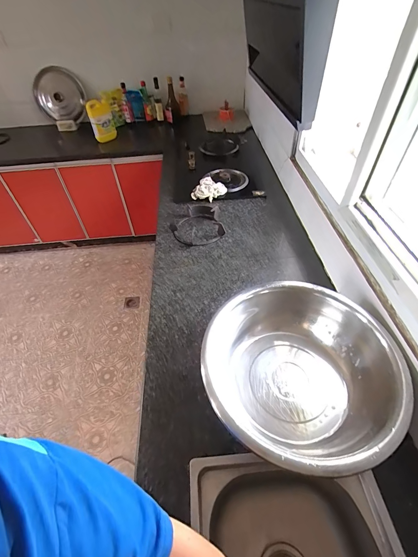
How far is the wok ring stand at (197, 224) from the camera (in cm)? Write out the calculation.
Edge pixels: (169, 228), (224, 228)
Physical span: about 21.7 cm
Span in pixels = 224 - 169 = 55 px
Focal length: about 270 px
Depth = focal length * physical span / span in pixels = 270 * 21.7 / 55 = 106.5 cm
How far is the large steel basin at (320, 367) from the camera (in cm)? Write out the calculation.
Edge pixels: (200, 376), (411, 376)
Physical span: about 47.0 cm
Span in pixels = 411 - 200 = 211 px
Depth = focal length * physical span / span in pixels = 270 * 47.0 / 211 = 60.1 cm
